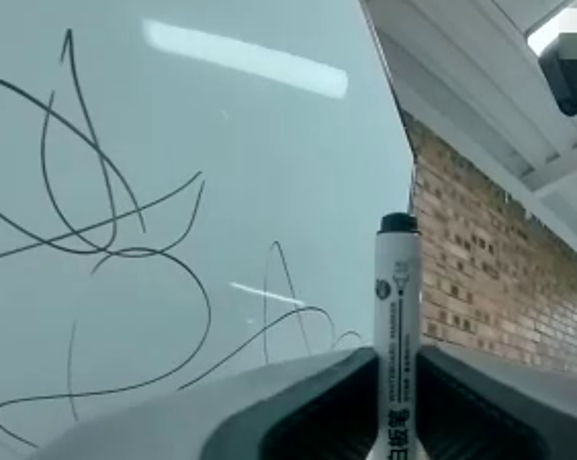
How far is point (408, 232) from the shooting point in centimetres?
9.7

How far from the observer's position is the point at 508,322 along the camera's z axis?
1.224 m

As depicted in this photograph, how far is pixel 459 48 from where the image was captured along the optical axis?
1.348 metres

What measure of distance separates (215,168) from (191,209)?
31mm

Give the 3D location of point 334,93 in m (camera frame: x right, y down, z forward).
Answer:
(0.044, -0.151, 0.323)

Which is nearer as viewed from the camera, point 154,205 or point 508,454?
point 508,454

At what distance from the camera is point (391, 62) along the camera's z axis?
1597mm

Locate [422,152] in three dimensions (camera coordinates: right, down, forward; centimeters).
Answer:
(62.5, -37.7, 134.8)

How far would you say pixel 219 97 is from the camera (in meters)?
0.190

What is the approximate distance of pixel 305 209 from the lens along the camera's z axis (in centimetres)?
26.8

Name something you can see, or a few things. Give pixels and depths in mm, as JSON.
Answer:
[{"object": "white marker", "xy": [393, 383], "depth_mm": 95}]

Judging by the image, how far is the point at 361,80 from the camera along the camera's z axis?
1.285 feet

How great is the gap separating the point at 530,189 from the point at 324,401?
2.402 metres

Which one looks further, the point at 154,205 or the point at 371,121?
the point at 371,121

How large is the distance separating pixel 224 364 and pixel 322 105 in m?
0.243

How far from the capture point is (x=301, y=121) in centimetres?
26.8

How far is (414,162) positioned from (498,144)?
160.4cm
